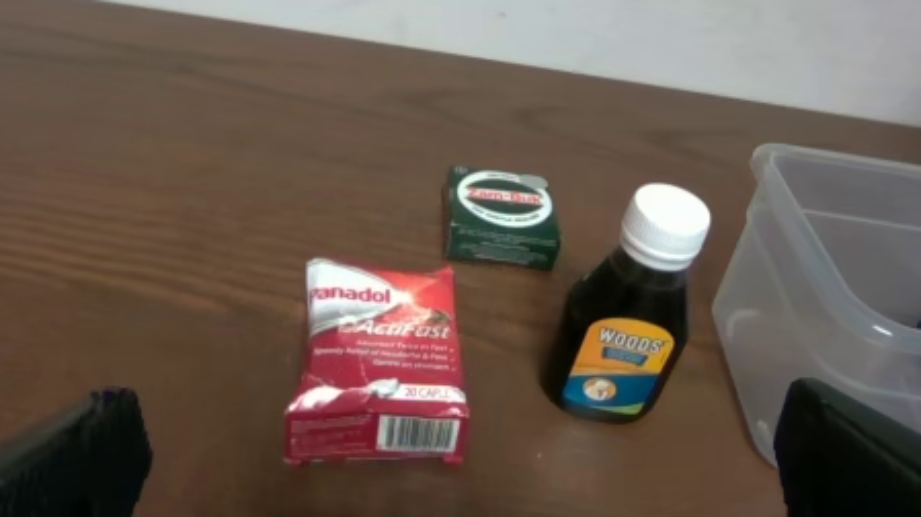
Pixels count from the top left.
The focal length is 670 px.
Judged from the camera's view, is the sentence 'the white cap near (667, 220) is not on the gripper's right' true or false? false
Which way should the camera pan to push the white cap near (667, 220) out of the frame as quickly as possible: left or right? left
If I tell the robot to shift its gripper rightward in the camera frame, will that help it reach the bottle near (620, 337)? yes
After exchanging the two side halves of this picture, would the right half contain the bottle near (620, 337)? no
